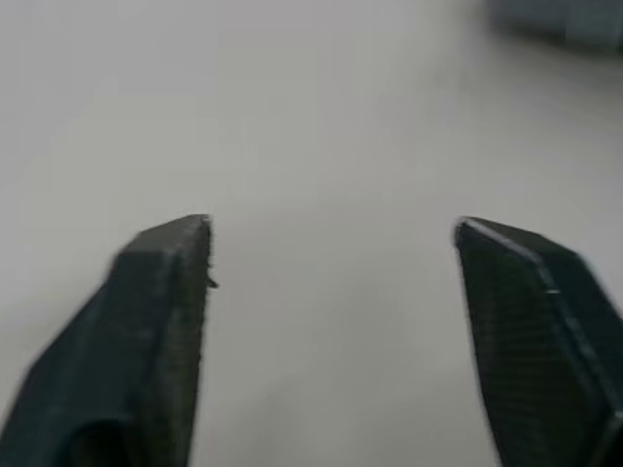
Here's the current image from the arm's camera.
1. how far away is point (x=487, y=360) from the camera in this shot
Approximately 3.2 inches
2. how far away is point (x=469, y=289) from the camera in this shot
Approximately 3.5 inches
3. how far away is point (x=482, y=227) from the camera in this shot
Approximately 3.5 inches
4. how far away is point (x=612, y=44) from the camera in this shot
Approximately 6.6 inches
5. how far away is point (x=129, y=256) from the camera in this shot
Approximately 2.8 inches
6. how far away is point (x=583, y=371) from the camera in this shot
Approximately 2.4 inches
